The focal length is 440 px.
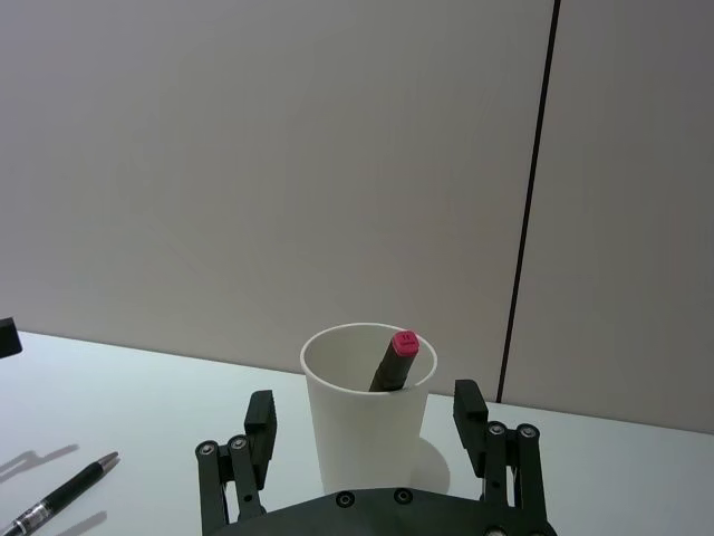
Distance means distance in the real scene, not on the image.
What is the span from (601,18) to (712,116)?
101mm

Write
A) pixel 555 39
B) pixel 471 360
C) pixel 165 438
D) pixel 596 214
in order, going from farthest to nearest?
pixel 471 360, pixel 165 438, pixel 596 214, pixel 555 39

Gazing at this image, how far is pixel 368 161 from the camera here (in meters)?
0.371

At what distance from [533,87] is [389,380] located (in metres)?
0.238

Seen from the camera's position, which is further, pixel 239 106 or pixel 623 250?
pixel 239 106

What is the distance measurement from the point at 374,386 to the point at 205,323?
279 mm

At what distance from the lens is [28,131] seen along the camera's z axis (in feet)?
1.457

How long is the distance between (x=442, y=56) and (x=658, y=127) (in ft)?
0.533

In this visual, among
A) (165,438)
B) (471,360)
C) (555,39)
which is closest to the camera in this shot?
(555,39)

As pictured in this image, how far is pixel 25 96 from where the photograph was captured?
1.411 ft

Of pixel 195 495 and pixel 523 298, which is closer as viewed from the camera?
pixel 195 495

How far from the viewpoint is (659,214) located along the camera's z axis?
32.9 centimetres

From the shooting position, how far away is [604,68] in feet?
1.000

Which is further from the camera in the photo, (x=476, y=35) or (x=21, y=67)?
(x=21, y=67)

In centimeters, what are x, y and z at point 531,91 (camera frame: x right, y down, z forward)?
(13.1, -13.1, 32.2)

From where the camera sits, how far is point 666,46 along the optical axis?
0.291 m

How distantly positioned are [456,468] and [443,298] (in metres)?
0.142

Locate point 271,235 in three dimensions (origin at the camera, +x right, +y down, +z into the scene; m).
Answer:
(-0.079, -0.032, 0.420)

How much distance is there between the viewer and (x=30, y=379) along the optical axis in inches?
17.67

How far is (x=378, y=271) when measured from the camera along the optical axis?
406 millimetres

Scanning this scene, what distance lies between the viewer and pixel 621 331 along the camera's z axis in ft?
1.207

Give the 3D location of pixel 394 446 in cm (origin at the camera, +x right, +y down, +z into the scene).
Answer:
(2.4, 10.8, 26.6)

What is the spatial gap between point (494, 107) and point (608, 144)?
87 mm
